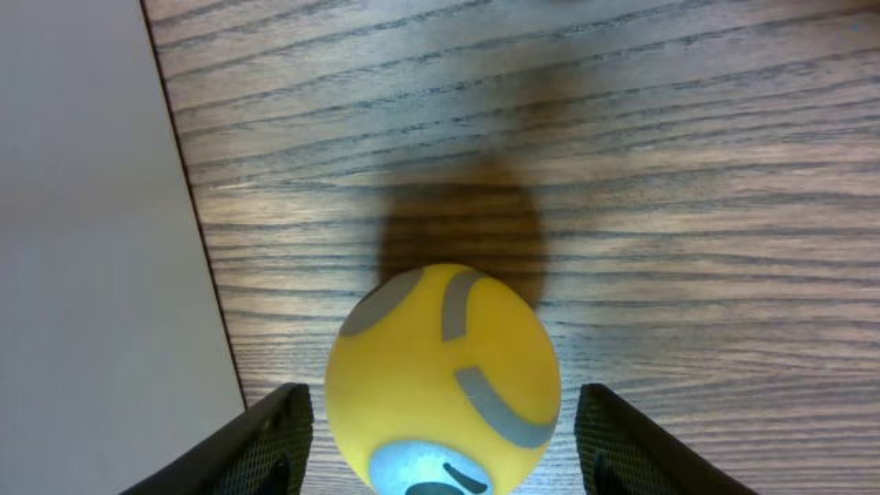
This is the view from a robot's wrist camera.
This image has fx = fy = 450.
For the TCP to aim directly at the rounded yellow toy, the required in-plane correction is 0.2 centimeters to the right and 1.1 centimeters up.
